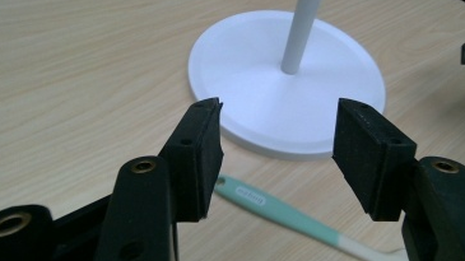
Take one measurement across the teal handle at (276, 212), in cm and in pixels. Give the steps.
Real size ≈ 1.6 cm
Opposite edges: (273, 221), (282, 201)
Size in the image = sqrt((282 - 273)^2 + (221 - 201)^2) = 22 px
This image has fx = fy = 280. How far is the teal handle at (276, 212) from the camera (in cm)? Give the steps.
Distance from the camera = focal length * real size / size in the image = 280 * 1.6 / 22 = 20.4 cm
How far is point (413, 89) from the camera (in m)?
0.32
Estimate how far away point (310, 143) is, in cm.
24.2
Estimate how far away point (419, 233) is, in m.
0.07
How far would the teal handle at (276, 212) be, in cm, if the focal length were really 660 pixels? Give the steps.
Distance from the camera = focal length * real size / size in the image = 660 * 1.6 / 22 = 48.0 cm
